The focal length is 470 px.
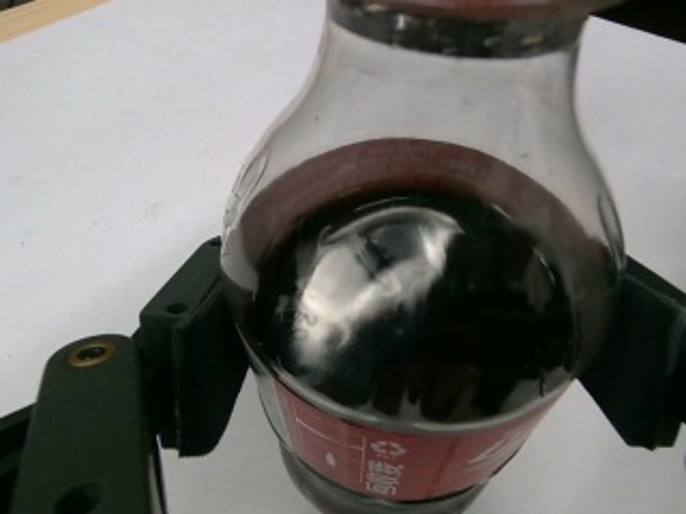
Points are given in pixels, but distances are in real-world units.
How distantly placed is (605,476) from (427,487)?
0.405 feet

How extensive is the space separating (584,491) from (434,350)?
144 millimetres

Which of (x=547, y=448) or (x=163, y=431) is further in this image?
(x=547, y=448)

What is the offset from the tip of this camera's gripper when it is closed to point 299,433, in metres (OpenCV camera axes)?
(-0.024, 0.024, -0.028)

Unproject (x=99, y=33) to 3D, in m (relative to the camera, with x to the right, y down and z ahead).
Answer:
(-0.184, -0.170, 0.362)

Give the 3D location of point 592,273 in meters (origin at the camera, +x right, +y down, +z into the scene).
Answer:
(0.042, 0.003, 0.075)

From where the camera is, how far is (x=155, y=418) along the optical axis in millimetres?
78

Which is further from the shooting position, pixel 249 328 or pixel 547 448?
pixel 547 448

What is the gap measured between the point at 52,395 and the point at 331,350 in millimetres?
38

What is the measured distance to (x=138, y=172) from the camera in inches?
10.58

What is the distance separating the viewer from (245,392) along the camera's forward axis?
190 mm

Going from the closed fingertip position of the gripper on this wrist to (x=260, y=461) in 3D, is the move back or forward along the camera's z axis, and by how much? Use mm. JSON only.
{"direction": "forward", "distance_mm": 61}

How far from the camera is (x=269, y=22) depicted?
37.6cm

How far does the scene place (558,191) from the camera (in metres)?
0.069

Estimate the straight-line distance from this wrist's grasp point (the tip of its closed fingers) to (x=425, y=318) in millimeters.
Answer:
47

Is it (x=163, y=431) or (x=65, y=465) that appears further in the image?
(x=163, y=431)

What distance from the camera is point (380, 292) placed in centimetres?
6.7

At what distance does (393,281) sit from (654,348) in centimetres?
4.7

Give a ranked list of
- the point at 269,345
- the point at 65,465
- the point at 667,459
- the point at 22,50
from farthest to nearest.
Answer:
the point at 22,50
the point at 667,459
the point at 269,345
the point at 65,465

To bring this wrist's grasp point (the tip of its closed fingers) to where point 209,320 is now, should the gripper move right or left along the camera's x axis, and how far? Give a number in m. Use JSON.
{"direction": "left", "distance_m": 0.039}

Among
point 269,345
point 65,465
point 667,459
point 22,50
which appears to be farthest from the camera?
point 22,50

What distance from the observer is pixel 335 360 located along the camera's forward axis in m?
0.069

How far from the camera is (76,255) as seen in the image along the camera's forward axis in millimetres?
232

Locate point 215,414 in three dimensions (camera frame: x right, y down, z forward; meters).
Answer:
(-0.023, 0.028, 0.085)

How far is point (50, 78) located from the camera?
325 mm

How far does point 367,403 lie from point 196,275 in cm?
4.2

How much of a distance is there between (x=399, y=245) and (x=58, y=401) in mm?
51
